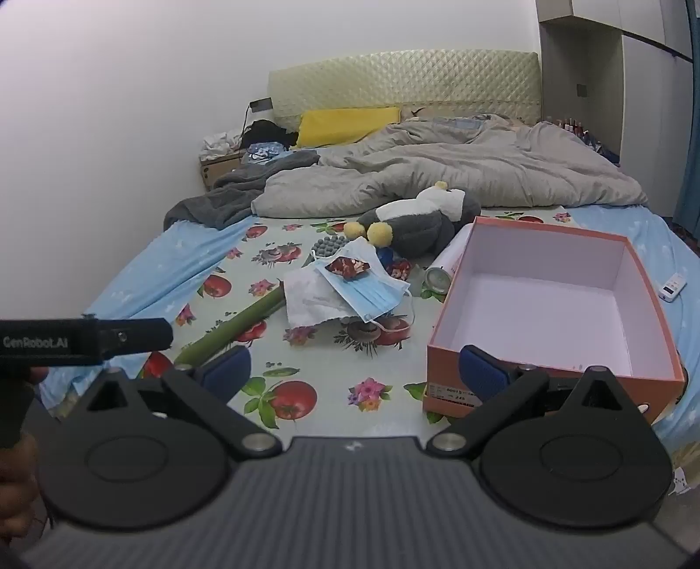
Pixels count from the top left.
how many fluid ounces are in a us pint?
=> there are 16 us fluid ounces in a us pint.
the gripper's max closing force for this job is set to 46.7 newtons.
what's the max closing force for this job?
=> it's set to 46.7 newtons.
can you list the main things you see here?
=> there's a bed with a grey duvet, a yellow pillow, a plush toy, an open box, a blue face mask, a long green object, a small red packet and a white remote.
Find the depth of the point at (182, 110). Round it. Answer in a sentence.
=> The photo places the point at (182, 110) at a depth of 161 cm.
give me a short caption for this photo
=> a gripper's view of a cluttered bed with an open box on it.
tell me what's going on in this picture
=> a black gripper is facing a messy bed where an open box and a few small items sit on a fruit and flower patterned cover, with a rumpled duvet behind them.
